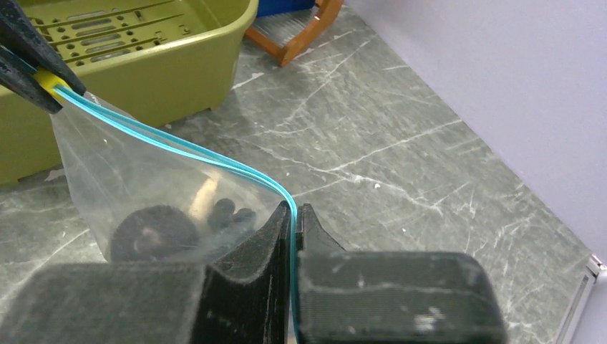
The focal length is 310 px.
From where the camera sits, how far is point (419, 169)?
1.711 feet

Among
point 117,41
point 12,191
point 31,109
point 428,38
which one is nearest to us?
point 31,109

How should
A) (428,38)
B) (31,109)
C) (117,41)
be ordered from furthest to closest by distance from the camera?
(428,38) → (117,41) → (31,109)

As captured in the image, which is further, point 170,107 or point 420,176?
point 420,176

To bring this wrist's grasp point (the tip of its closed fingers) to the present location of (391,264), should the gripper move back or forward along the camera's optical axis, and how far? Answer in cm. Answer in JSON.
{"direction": "back", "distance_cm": 11.6}

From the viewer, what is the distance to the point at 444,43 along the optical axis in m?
0.557

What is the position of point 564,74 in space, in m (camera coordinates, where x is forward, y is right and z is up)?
(0.456, 0.379, 0.143)

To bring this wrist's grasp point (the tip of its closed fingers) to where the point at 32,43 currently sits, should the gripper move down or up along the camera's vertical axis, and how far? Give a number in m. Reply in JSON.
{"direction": "up", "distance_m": 0.072}

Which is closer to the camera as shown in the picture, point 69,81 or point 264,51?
point 69,81

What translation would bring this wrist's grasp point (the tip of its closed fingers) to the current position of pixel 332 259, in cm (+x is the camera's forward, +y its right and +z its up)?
(-11.5, 0.8, 0.9)

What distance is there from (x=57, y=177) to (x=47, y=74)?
295 mm

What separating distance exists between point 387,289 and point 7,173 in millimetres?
432

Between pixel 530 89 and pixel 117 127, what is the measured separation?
0.581 m

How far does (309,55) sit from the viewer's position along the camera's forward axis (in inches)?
22.09

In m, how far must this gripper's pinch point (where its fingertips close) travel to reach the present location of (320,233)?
0.048

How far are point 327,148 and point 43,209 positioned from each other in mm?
367

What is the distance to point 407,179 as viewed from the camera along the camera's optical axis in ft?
1.661

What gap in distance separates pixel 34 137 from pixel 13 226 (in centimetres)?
11.9

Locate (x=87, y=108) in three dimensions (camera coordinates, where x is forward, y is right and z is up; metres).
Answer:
(0.143, -0.103, 0.029)

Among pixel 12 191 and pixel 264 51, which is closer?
pixel 12 191

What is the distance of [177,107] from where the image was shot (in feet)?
1.276

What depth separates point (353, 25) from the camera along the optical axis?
0.629m

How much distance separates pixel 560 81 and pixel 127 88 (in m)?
0.583

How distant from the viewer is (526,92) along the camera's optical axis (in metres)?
0.503

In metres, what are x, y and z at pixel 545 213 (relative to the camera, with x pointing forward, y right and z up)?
(0.560, 0.431, -0.079)

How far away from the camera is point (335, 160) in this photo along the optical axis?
0.483 metres

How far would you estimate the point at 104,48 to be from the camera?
43.3cm
